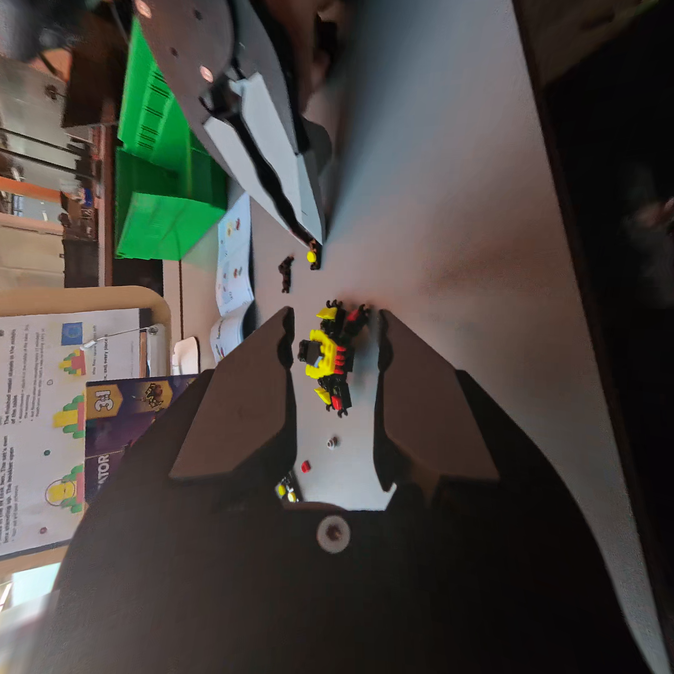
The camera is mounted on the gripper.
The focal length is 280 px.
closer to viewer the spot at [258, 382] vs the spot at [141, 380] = The spot at [258, 382]
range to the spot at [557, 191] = 11.2 centimeters
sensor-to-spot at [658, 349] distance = 9.2 centimeters
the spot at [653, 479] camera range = 9.3 centimeters
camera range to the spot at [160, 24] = 15.1 centimeters
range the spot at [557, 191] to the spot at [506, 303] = 4.7 centimeters
